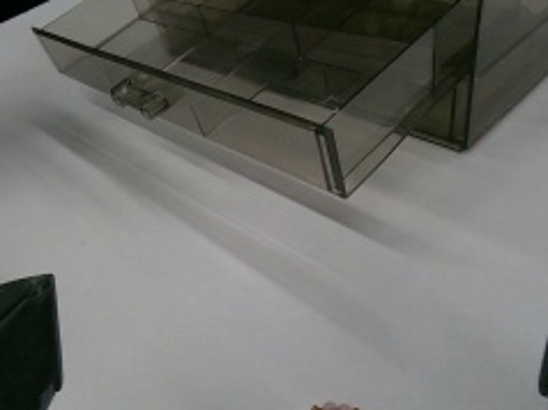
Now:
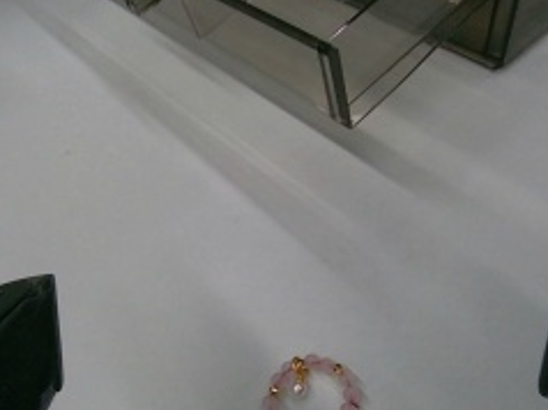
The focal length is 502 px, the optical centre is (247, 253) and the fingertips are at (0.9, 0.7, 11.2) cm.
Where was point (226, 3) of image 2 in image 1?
[231, 102]
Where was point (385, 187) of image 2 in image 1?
[380, 251]
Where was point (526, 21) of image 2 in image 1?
[480, 112]
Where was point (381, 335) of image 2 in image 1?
[392, 379]
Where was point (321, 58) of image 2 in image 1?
[318, 138]
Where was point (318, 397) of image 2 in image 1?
out of view
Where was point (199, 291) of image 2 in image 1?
[214, 354]
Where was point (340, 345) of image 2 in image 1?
[355, 392]
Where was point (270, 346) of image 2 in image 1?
[288, 399]
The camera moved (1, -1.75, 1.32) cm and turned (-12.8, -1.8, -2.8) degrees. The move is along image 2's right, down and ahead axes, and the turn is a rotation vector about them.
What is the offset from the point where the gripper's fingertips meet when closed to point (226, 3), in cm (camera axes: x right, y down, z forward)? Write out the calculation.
Same point in image 1: (231, 102)
Lens distortion: small
Without the rotation = (231, 102) rotated by (12.8, 1.8, 2.8) degrees = (257, -32)
Parallax in y = -32 − 3 = -35 px
Pixels from centre = -32 − 253 = -285 px
Depth = (focal length × move down − pixels from centre × move ahead) ÷ parallax = (502 × (-1.75) − (-285) × 1.32) ÷ (-35) = (-878.5 − (-376.2)) ÷ (-35) = -502.3 ÷ (-35) = 14.4 cm
Right of the camera = (x − centre x) × depth ÷ focal length = (226 − 247) × 14.4 ÷ 502 = -0.6 cm
Down from the camera = (y − centre y) × depth ÷ focal length = (3 − 253) × 14.4 ÷ 502 = -7.2 cm
Offset = (right, down, depth) − fingertips = (-0.6, -7.2, 14.4) − (0.9, 0.7, 11.2) = (-1.5, -7.9, 3.2) cm
Between the fingers? no
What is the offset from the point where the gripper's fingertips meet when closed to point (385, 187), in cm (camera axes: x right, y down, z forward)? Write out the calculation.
Same point in image 1: (380, 251)
Lens distortion: small
Without the rotation = (380, 251) rotated by (12.8, 1.8, 2.8) degrees = (403, 144)
Parallax in y = 144 − 187 = -43 px
Pixels from centre = 144 − 253 = -109 px
Depth = (focal length × move down − pixels from centre × move ahead) ÷ parallax = (502 × (-1.75) − (-109) × 1.32) ÷ (-43) = (-878.5 − (-143.88)) ÷ (-43) = -734.62 ÷ (-43) = 17.1 cm
Right of the camera = (x − centre x) × depth ÷ focal length = (385 − 247) × 17.1 ÷ 502 = 4.7 cm
Down from the camera = (y − centre y) × depth ÷ focal length = (187 − 253) × 17.1 ÷ 502 = -2.2 cm
Offset = (right, down, depth) − fingertips = (4.7, -2.2, 17.1) − (0.9, 0.7, 11.2) = (3.8, -2.9, 5.9) cm
Between the fingers? no
